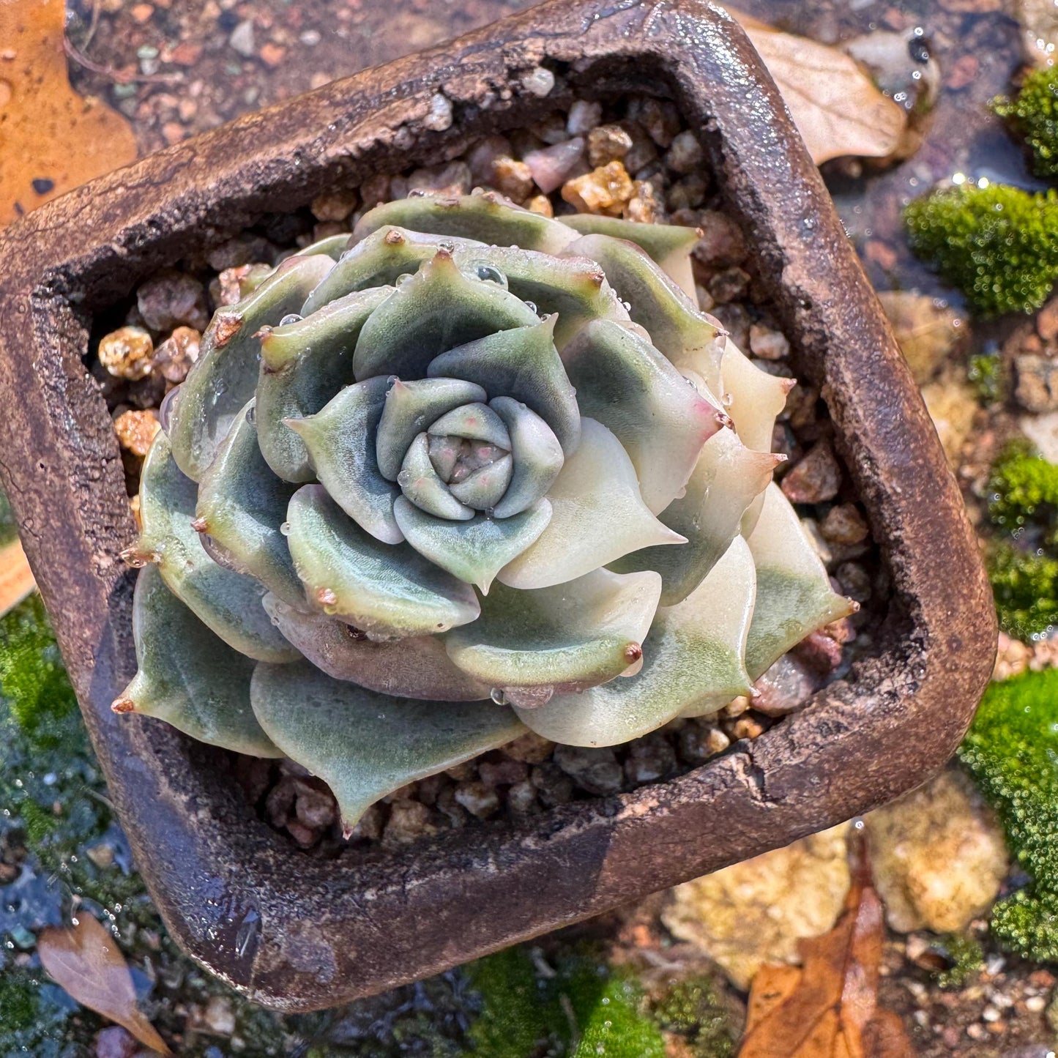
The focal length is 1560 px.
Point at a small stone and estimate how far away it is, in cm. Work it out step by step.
Location: (765, 903)
Edge pixels: (682, 939), (848, 863)
Size in the image = sqrt((848 - 682)^2 + (939 - 863)^2) = 183 px
Real size: about 2.6 cm
Distance = focal length * real size / size in the image = 1560 * 2.6 / 183 = 22.2 cm
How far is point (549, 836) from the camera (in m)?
0.169
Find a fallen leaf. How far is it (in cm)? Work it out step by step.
Location: (827, 94)
Edge pixels: (730, 7), (891, 154)
Size in the image = sqrt((891 - 730)^2 + (154 - 7)^2) = 218 px
Real size: about 3.1 cm
Distance = focal length * real size / size in the image = 1560 * 3.1 / 218 = 22.2 cm
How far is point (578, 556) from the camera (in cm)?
14.2
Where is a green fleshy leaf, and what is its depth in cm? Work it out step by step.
Location: (370, 732)
Edge pixels: (258, 717), (516, 736)
Size in the image = sqrt((516 - 258)^2 + (736 - 717)^2) = 259 px
Real size: about 2.6 cm
Distance = focal length * real size / size in the image = 1560 * 2.6 / 259 = 15.7 cm
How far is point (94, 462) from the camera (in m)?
0.175
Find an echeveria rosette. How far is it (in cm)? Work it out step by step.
Location: (463, 499)
Edge pixels: (140, 584), (770, 425)
Size in the image = sqrt((770 - 140)^2 + (584 - 425)^2) = 650 px
Real size: about 6.2 cm
Distance = focal length * real size / size in the image = 1560 * 6.2 / 650 = 14.9 cm
